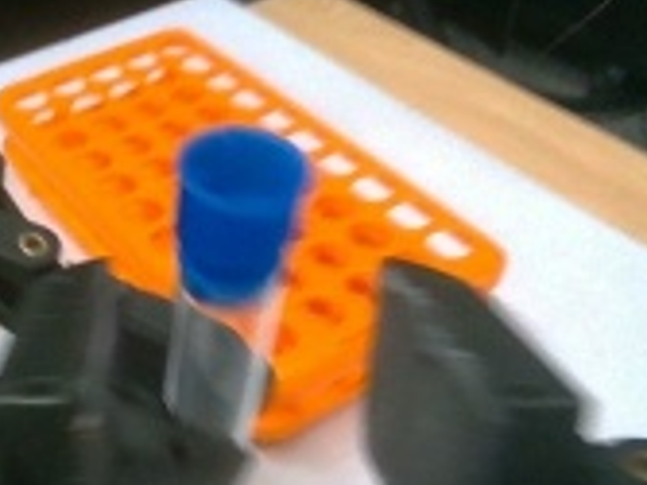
How far does the camera sit from the spot at pixel x=606, y=389? I need it in cm. 36.6 centimeters.
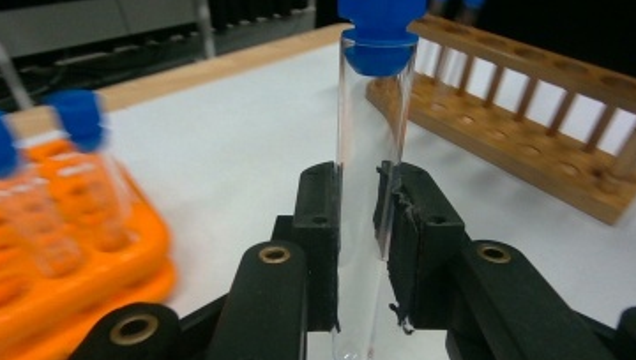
How far does the camera sit from the blue cap near x=380, y=55? I need it in cm. 6.2 centimeters.
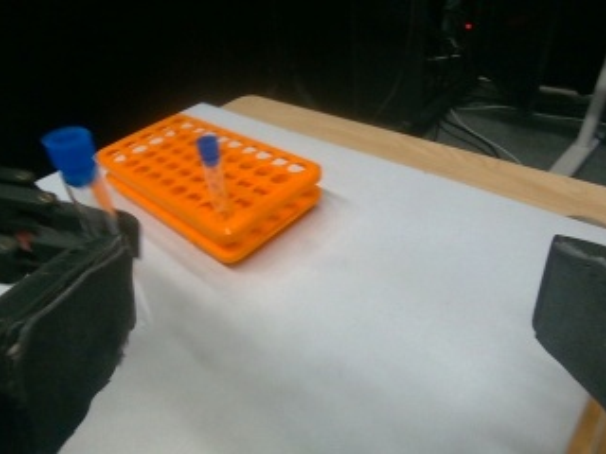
How far does the camera sit from the orange tube rack near x=214, y=184? I need it in cm. 31.1 centimeters.
